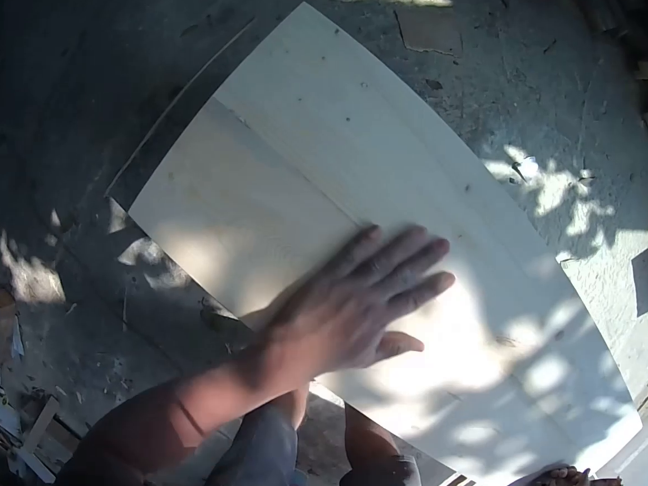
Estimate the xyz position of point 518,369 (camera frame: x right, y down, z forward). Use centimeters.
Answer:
(24.7, 16.2, 36.4)

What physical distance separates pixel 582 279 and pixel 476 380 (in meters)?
0.92

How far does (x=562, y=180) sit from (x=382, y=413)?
3.050 feet

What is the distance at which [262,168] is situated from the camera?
322 mm

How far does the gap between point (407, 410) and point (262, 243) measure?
10.66 inches

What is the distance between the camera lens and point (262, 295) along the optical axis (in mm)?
351

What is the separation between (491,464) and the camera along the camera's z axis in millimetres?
411

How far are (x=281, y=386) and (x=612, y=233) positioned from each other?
123.2 cm

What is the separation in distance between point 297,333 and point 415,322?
13.0cm

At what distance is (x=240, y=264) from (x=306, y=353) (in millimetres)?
113

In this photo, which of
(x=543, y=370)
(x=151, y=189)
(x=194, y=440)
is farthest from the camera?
(x=543, y=370)

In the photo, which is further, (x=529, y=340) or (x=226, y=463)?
(x=226, y=463)

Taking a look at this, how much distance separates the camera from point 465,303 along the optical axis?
0.35 m

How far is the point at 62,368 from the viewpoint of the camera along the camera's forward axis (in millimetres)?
1147

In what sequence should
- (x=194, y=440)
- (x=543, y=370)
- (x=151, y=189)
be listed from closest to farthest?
1. (x=194, y=440)
2. (x=151, y=189)
3. (x=543, y=370)

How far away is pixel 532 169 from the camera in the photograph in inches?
34.12

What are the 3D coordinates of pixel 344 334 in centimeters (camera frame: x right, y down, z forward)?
(1.9, 8.6, 31.3)

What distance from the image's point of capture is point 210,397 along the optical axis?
0.954 feet

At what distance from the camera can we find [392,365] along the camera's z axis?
1.201ft

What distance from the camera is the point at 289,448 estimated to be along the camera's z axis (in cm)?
54.2

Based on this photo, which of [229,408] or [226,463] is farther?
[226,463]

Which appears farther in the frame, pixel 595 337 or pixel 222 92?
pixel 595 337

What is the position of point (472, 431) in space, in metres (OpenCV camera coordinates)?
(0.206, 0.262, 0.392)
